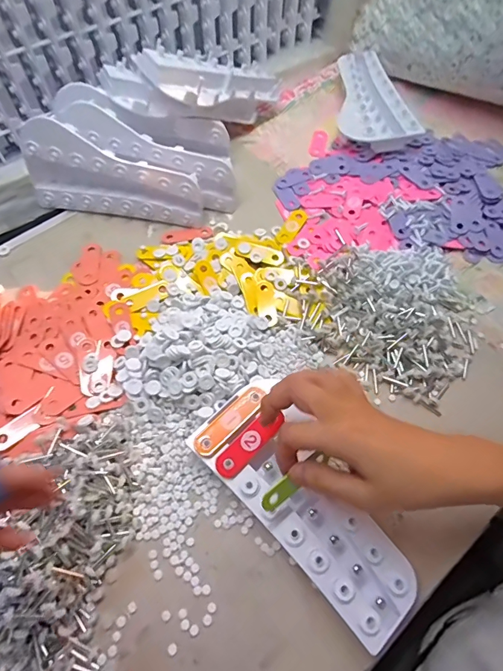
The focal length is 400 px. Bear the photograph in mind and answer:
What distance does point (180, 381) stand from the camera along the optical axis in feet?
1.345

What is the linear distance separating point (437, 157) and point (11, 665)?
76.4 cm

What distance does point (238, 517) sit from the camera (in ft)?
1.254

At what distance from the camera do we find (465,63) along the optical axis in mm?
588

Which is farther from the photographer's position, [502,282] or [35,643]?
[502,282]

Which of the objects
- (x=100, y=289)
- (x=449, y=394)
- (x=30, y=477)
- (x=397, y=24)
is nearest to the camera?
(x=30, y=477)

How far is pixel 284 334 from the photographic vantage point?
47.1 centimetres

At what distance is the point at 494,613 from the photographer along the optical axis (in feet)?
1.173

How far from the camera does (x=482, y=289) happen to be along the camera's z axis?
50.5 centimetres

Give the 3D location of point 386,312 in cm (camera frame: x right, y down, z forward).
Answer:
(15.6, -2.7, 45.6)

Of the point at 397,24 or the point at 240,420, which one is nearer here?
the point at 240,420

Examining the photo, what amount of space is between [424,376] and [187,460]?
27.0 cm

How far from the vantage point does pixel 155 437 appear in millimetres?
411

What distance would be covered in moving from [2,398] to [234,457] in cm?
25.1

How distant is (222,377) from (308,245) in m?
0.222

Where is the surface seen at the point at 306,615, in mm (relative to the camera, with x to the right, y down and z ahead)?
(48, 244, 345)

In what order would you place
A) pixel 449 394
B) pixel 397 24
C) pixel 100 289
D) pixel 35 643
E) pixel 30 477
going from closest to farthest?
pixel 30 477 < pixel 35 643 < pixel 449 394 < pixel 100 289 < pixel 397 24

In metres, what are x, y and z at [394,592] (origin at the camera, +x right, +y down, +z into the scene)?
(0.116, 0.209, 0.322)

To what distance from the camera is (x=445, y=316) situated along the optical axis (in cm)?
47.9

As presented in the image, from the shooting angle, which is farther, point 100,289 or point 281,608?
point 100,289

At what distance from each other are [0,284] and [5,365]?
5.03 inches

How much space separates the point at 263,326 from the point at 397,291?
168 millimetres

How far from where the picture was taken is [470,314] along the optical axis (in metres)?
0.486
